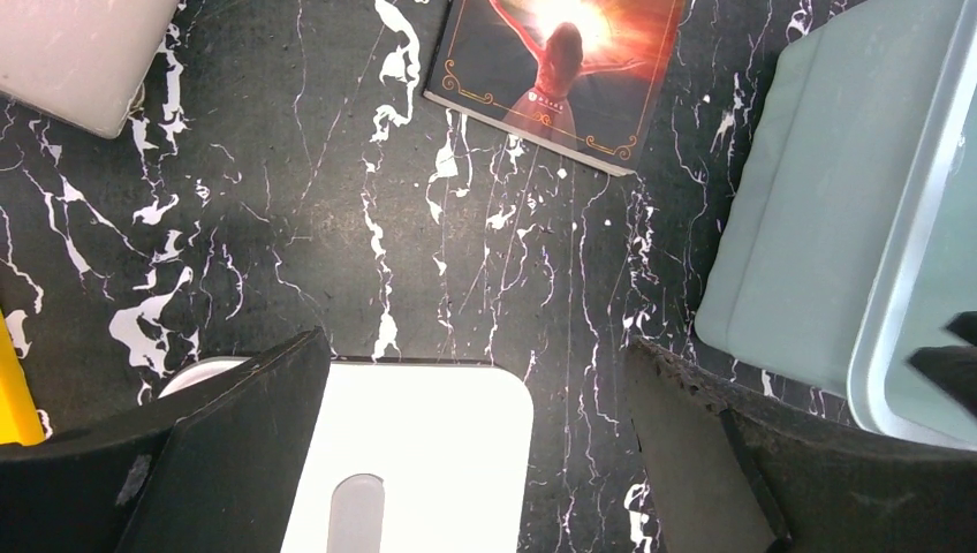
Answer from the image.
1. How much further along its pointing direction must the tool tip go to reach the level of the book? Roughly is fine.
About 9 inches, forward only.
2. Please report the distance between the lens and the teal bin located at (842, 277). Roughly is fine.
Somewhere near 11 inches.
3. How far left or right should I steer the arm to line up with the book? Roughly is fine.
Roughly 2 inches to the right.
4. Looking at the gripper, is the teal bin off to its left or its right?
From what I can see, right.
